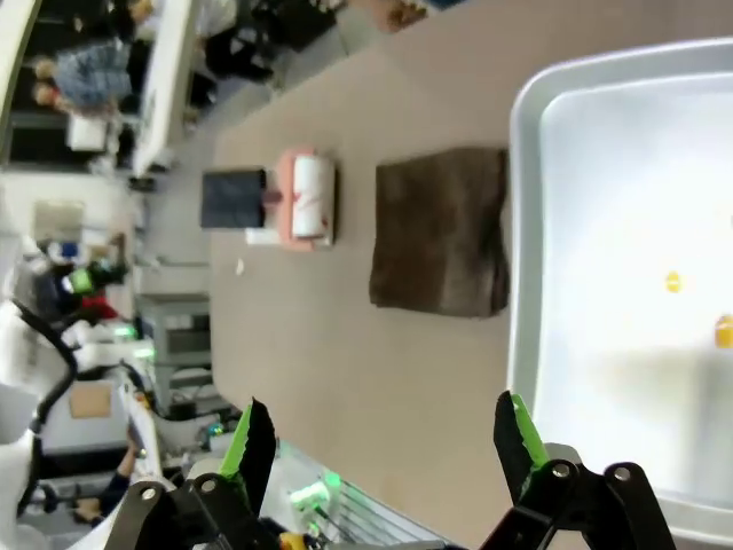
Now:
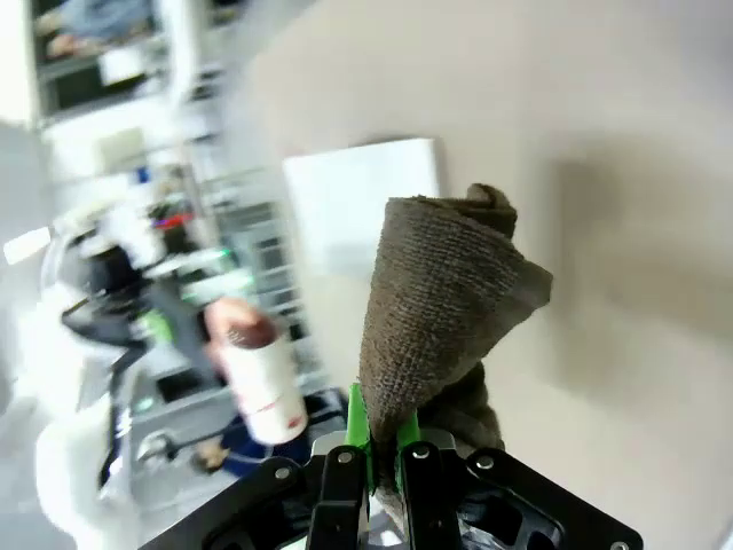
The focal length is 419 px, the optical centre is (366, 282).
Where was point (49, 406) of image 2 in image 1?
out of view
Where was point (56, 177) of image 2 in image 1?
out of view
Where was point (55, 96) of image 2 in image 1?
[17, 143]
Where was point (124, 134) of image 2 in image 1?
[67, 204]
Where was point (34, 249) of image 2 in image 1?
out of view
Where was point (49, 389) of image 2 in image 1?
out of view
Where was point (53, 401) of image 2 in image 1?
out of view
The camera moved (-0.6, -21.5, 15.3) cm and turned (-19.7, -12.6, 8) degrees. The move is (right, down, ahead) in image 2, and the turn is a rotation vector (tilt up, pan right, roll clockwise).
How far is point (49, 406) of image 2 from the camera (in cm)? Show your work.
Match in image 1: out of view, so can't triangulate
Estimated depth ~ 270.0 cm
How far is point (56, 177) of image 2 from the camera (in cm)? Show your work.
Match in image 1: out of view, so can't triangulate
Estimated depth ~ 431.2 cm
